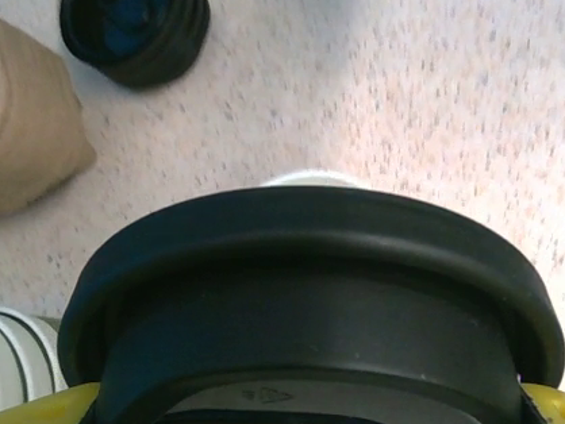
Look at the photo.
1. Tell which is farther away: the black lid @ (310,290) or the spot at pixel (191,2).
That's the spot at pixel (191,2).
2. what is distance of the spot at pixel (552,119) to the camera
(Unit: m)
Roughly 0.299 meters from the viewpoint.
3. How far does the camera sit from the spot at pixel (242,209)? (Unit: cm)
The depth is 7.4 centimeters.
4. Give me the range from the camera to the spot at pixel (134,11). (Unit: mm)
Somewhere near 351 millimeters.
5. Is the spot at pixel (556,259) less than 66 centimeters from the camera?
Yes.
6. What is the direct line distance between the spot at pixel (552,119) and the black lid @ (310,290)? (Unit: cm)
approx 28.3 centimeters
